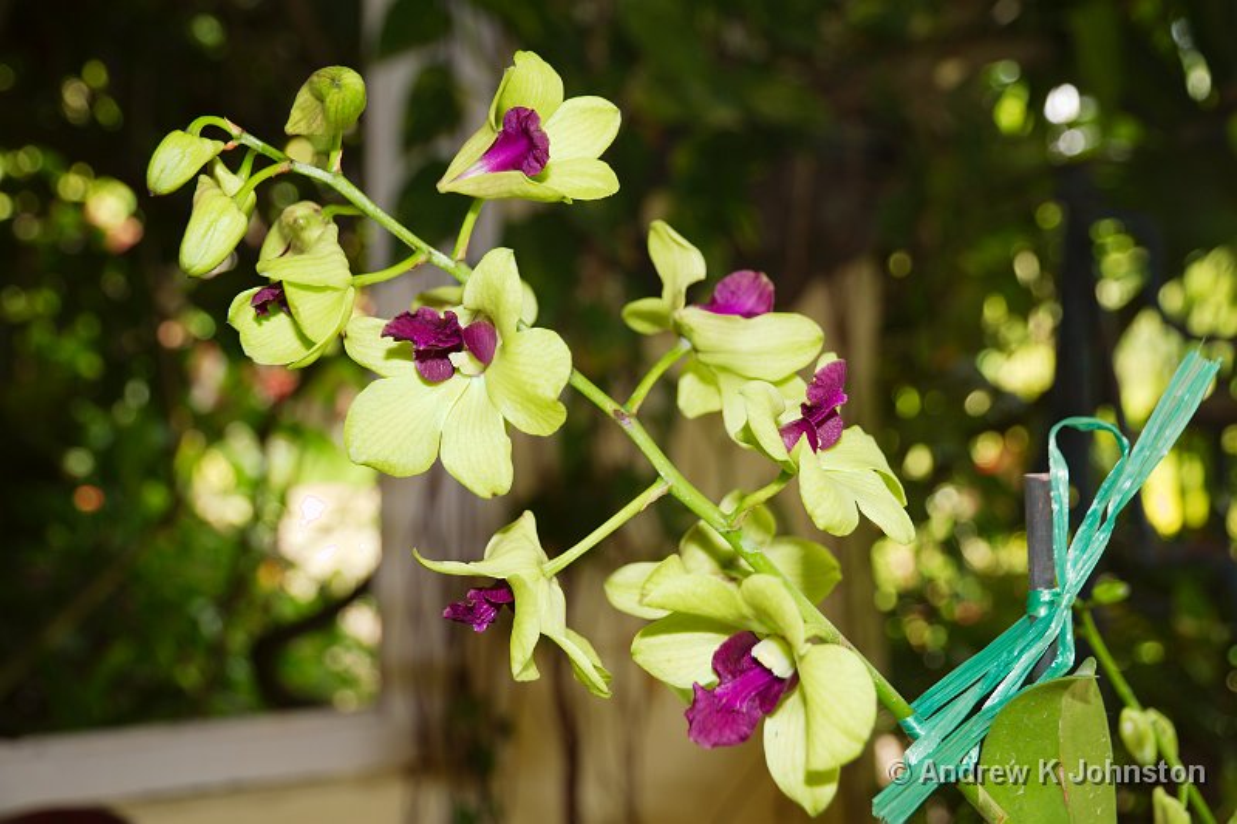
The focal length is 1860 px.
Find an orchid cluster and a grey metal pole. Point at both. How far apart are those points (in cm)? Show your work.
Orchid cluster: pixel (520, 381), depth ≈ 51.2 cm
Grey metal pole: pixel (1039, 543), depth ≈ 52.3 cm
Offset in the image plane ≈ 15.2 cm
Depth offset = 52.3 - 51.2 = 1.1 cm
Distance = √(offset in the image plane² + depth offset²) = √(15.2² + 1.1²) = 15.2 cm
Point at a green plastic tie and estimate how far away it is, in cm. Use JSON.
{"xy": [1049, 611], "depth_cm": 50.8}
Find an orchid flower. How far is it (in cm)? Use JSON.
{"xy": [458, 382], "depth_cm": 53.6}
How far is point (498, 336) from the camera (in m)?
0.528
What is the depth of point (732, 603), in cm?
48.3
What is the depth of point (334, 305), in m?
0.506
